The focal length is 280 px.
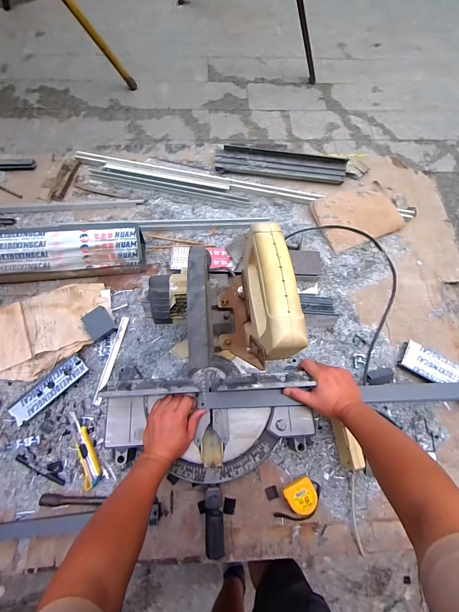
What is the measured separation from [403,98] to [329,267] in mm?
2219

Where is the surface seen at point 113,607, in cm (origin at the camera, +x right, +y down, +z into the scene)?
(-14.3, 36.9, 33.8)

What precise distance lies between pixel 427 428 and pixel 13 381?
1107 millimetres

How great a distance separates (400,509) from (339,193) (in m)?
0.828

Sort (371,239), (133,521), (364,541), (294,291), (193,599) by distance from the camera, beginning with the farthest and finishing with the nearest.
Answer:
(193,599), (371,239), (364,541), (133,521), (294,291)

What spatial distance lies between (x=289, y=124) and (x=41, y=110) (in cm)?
180.3

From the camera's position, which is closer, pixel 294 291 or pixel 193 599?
pixel 294 291

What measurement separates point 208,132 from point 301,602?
2.382 m

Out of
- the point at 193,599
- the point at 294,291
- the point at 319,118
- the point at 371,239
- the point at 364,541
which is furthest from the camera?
the point at 319,118

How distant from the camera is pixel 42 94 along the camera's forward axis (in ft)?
6.675

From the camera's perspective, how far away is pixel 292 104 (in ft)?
6.972

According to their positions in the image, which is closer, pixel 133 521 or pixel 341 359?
pixel 133 521

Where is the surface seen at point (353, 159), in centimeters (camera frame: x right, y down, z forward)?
(44.1, -51.9, 98.8)

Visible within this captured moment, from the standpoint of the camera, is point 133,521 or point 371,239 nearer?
point 133,521

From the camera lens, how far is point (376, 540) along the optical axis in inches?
25.75

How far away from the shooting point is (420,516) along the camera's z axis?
0.338 m

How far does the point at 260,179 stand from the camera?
36.78 inches

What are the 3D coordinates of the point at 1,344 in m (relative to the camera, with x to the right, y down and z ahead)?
(-0.641, 0.109, 0.770)

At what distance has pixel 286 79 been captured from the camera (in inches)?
86.28

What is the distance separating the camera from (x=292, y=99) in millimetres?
2144

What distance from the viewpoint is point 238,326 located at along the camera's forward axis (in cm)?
42.8

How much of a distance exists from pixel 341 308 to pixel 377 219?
0.322 meters

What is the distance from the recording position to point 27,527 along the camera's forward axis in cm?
63.4
